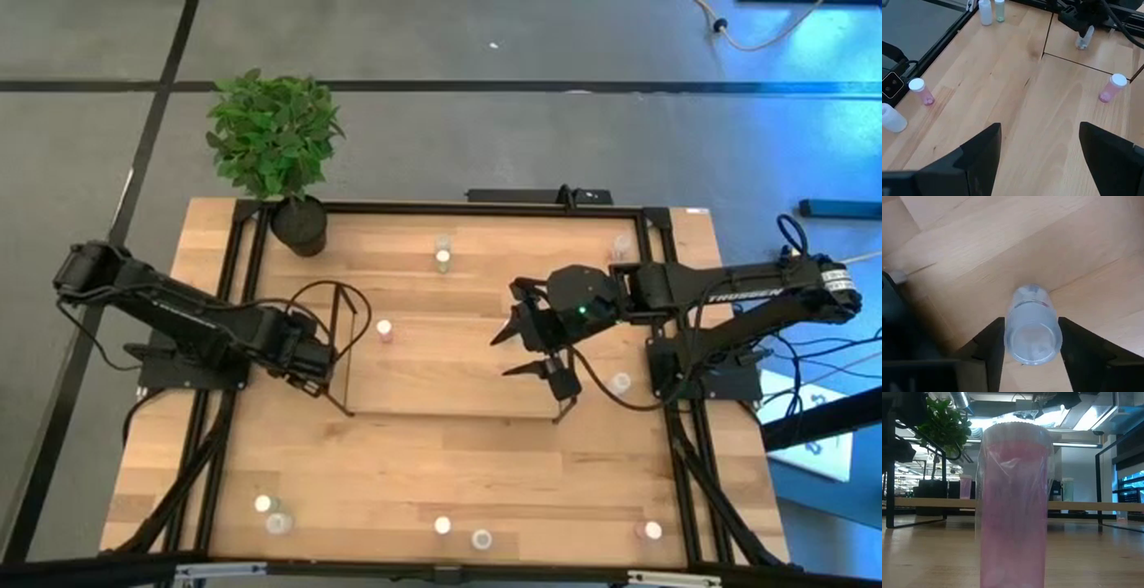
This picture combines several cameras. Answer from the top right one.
Operator: How far do I shift left or right to line up with the pink bottle located at (x=1110, y=89)? Spell it out.
Robot: Right: five inches.
Operator: In the direction the gripper is pointing, how far off is the pink bottle located at (x=1110, y=89)? Spell it out.
Robot: Eight inches.
